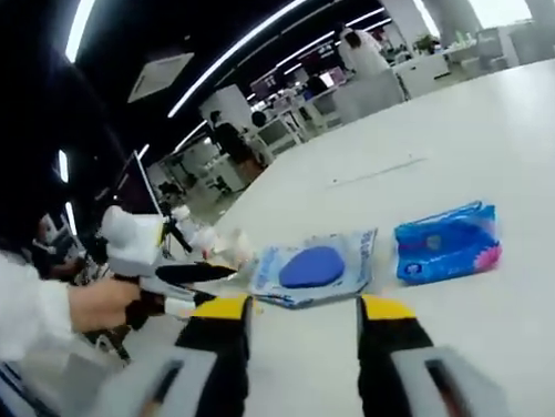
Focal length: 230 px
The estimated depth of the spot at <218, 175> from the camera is 4.71 meters.
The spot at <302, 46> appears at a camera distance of 4.19 meters.
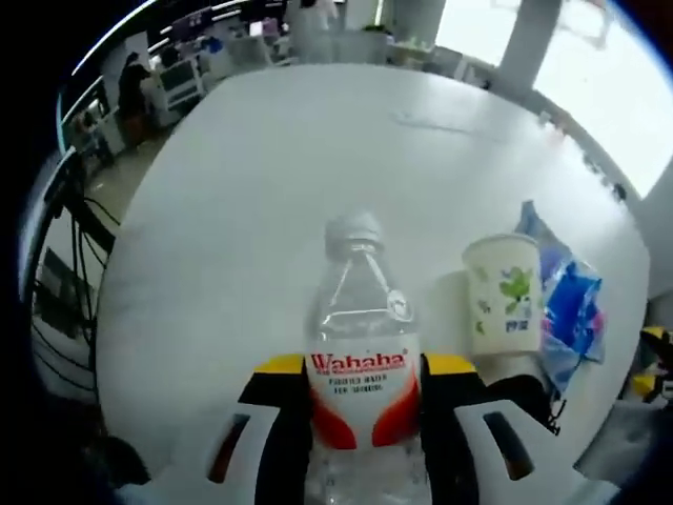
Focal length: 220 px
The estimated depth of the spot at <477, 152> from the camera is 0.32 meters.
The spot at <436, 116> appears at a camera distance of 0.38 meters.
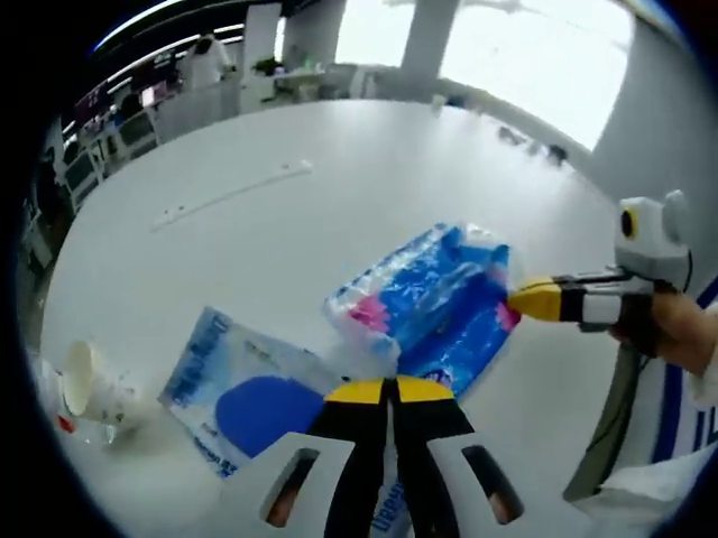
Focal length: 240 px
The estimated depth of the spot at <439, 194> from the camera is 0.37 meters.
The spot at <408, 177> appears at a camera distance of 0.39 meters.
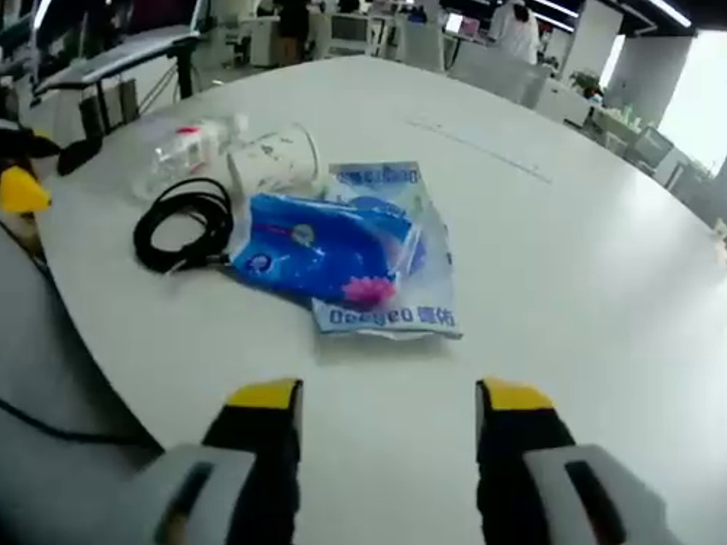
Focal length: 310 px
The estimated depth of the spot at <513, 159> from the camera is 0.47 meters.
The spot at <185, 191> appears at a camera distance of 0.30 meters.
